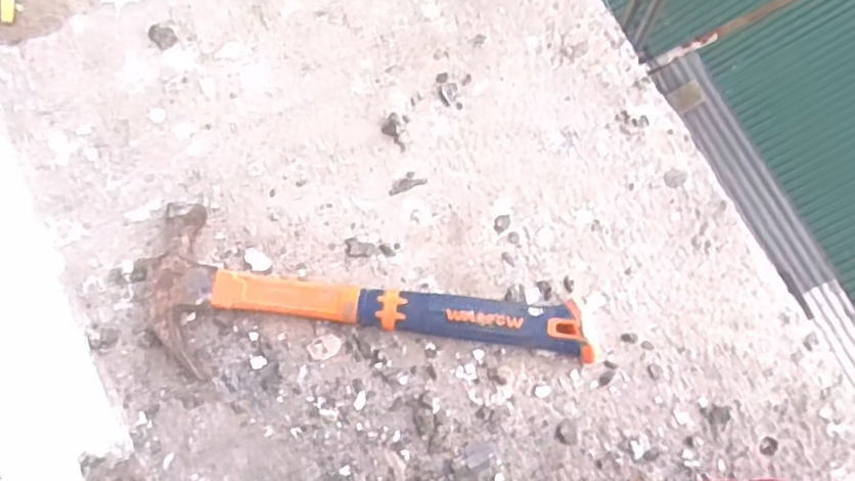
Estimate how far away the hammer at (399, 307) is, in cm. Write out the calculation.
Edges: (163, 243), (597, 358)
Real span parallel to the image plane ≈ 32.8 cm
Span in the image = √((597 - 163)² + (358 - 243)²) = 449 px
Focal length ≈ 670 px
Depth = focal length · real span / span in the image = 670 · 32.8 / 449 = 48.9 cm
